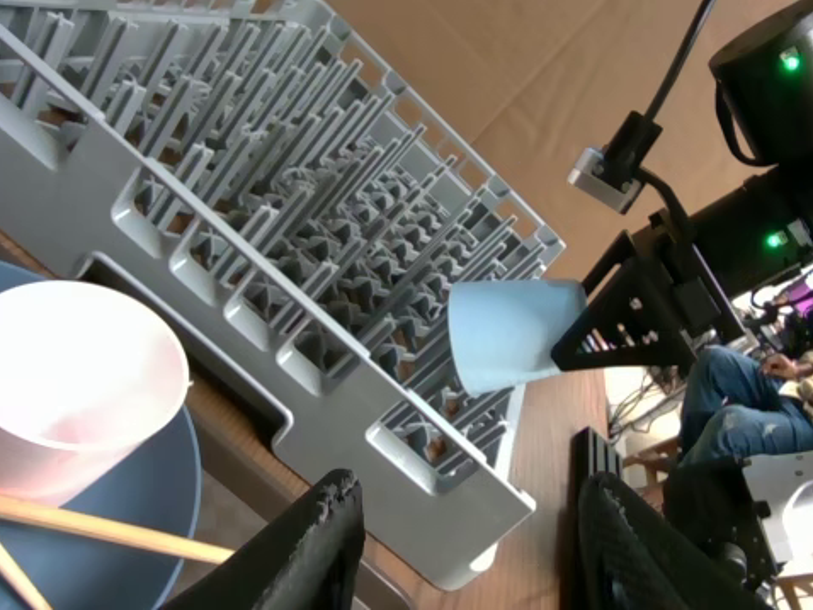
- A card covers exactly one half of the image, right or left. Which half must it be if the cup is showing?
a) left
b) right
- b)
- Laying a cloth over one half of the frame, left or right, which half leaves the cup uncovered?
a) left
b) right
- b)
- A hand reaching in from which edge of the photo is less likely to knock the plate at pixel (89, 573), right or left?
a) left
b) right
- b)
